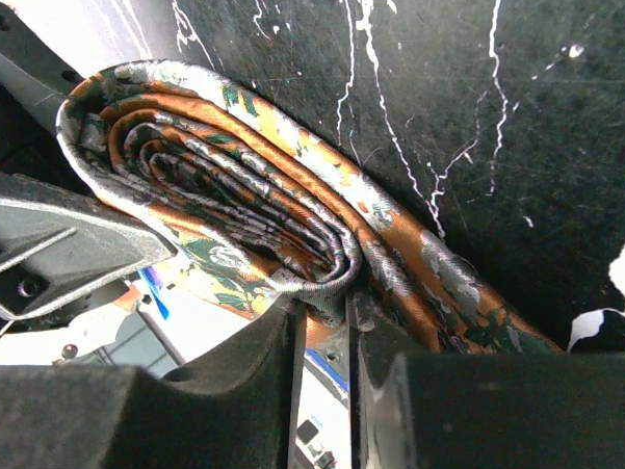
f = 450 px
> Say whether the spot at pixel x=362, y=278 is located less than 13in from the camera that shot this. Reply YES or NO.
YES.
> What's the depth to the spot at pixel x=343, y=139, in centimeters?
11.7cm.
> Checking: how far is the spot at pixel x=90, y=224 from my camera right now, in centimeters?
15.6cm.
